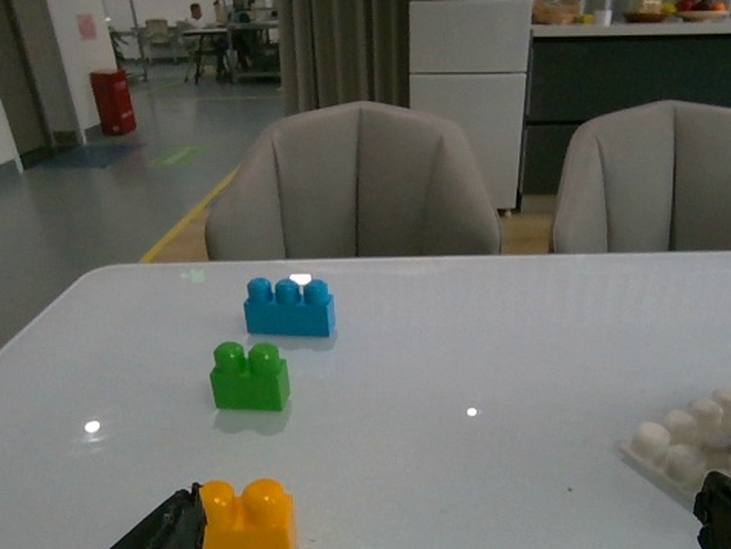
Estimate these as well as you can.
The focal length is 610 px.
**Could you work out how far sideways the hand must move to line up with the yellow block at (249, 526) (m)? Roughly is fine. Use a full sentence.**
For the fingers to line up with the yellow block at (249, 526), the hand should shift 0.09 m to the left.

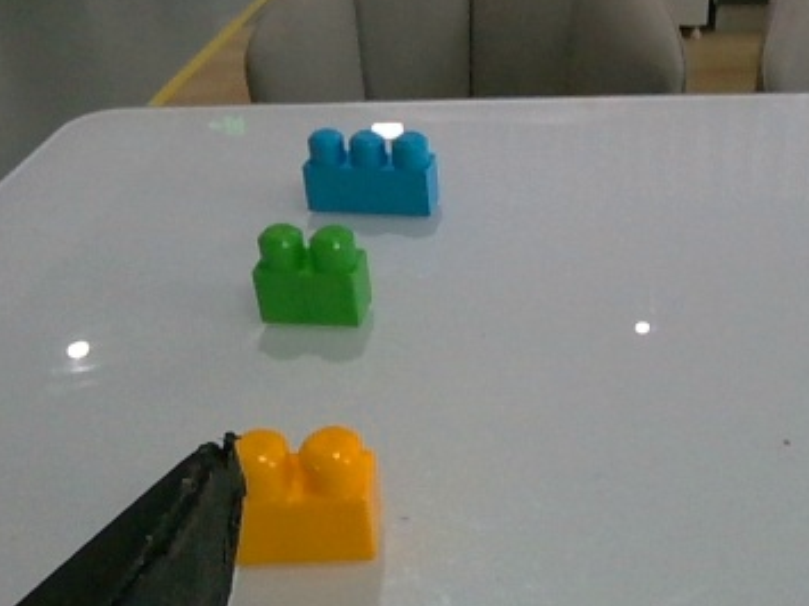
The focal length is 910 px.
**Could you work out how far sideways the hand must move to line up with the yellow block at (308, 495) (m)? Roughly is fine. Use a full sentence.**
For the fingers to line up with the yellow block at (308, 495), the hand should shift 0.09 m to the left.

